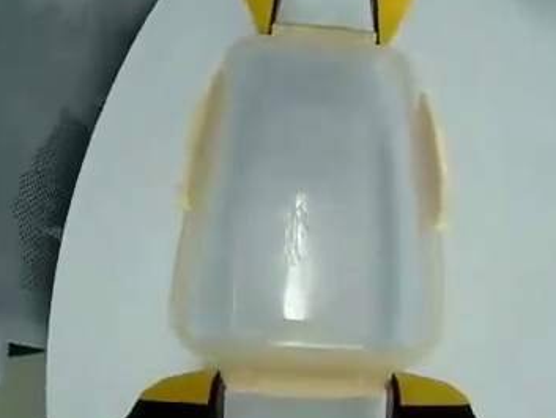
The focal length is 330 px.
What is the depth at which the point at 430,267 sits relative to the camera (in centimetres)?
19.4

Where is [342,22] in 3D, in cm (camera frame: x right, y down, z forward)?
(6.1, -18.3, 28.5)

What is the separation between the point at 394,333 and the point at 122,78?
300mm

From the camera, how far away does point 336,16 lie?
28.9 centimetres

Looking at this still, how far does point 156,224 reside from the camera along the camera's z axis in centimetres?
21.0

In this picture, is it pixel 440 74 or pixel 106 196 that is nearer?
pixel 106 196

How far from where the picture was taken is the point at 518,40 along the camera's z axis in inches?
11.54

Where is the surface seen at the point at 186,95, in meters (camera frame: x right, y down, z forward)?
(-0.075, -0.092, 0.252)

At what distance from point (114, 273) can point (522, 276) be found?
0.931 feet

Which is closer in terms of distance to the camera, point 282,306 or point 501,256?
point 282,306

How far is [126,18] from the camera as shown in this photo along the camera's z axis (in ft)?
1.003

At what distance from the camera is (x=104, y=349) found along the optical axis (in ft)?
0.587

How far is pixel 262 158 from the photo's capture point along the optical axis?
8.44 inches

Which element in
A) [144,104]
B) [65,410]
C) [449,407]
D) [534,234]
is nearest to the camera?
[449,407]

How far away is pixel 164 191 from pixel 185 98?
83mm

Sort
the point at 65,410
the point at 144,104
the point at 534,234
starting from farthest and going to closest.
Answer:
the point at 144,104, the point at 534,234, the point at 65,410

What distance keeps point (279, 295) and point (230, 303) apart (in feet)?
0.097

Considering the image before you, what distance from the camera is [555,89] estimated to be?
0.861 ft

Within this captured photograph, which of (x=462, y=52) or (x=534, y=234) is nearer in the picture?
(x=534, y=234)

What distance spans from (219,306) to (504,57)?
373 mm

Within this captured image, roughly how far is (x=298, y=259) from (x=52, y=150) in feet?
0.750

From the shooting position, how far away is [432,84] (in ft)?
0.836

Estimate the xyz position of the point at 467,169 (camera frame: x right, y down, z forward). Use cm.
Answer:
(14.3, -3.0, 22.2)
